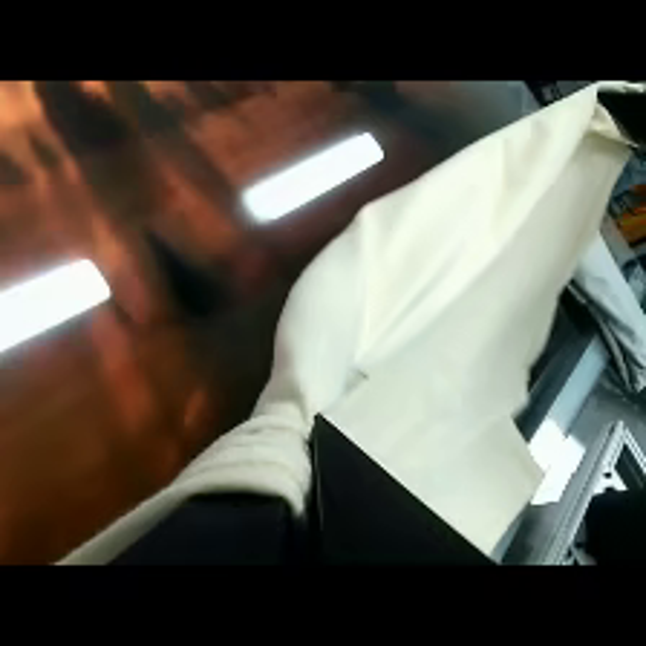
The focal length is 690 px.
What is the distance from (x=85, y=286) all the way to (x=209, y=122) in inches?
8.50

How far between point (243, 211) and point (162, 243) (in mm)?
96

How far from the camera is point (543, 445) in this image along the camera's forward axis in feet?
2.660

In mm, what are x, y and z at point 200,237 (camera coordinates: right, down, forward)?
(-83, -80, 575)

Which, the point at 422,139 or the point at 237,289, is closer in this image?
the point at 237,289

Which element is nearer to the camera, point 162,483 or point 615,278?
point 162,483

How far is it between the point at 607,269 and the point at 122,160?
73.1cm

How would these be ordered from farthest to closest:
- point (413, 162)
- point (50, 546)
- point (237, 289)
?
point (413, 162), point (237, 289), point (50, 546)

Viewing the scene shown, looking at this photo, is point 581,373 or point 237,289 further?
point 581,373

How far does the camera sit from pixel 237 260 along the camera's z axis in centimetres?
59.2

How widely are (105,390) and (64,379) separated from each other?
29mm

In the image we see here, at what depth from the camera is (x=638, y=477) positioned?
911 millimetres

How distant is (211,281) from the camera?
1.864 feet

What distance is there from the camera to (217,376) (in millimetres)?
542

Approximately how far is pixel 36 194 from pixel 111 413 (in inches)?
6.50

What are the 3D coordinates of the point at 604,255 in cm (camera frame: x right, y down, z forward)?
(43.9, -11.5, 100.4)

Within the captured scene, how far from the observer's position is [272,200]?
642 mm

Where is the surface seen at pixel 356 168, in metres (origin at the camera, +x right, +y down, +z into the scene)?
(0.059, -0.176, 0.738)

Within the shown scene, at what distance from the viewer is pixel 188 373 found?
526 millimetres

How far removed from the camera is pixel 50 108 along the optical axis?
20.56 inches

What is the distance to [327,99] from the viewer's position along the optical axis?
0.747 meters

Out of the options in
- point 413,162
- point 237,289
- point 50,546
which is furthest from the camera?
point 413,162

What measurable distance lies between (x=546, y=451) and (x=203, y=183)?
506mm
